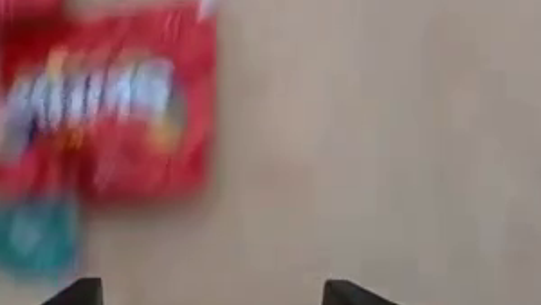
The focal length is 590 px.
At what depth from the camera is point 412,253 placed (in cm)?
15.8

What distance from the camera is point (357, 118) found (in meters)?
0.17

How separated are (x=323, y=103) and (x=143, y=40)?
0.05m

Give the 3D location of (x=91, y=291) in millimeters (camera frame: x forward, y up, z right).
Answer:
(93, -23, -30)

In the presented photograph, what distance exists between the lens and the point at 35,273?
0.16 metres

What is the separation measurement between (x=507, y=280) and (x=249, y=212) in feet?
0.22

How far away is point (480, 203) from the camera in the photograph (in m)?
0.16

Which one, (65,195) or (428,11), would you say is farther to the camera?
(428,11)

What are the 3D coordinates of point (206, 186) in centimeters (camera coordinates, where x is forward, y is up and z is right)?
(16.6, -1.0, -1.9)

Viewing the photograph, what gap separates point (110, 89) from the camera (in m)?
0.16

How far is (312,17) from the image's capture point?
0.18 meters

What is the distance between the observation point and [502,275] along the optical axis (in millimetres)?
155

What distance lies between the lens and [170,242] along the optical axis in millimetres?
162

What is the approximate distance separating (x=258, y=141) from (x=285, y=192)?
0.055 feet

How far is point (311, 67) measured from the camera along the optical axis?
177 millimetres

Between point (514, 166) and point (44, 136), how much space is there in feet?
0.42

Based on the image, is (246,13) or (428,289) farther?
(246,13)

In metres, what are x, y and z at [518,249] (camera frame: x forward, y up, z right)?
(0.157, -0.025, 0.060)

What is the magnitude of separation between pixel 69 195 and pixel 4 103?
0.04 meters

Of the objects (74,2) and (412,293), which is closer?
(412,293)

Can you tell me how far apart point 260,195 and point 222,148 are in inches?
0.70
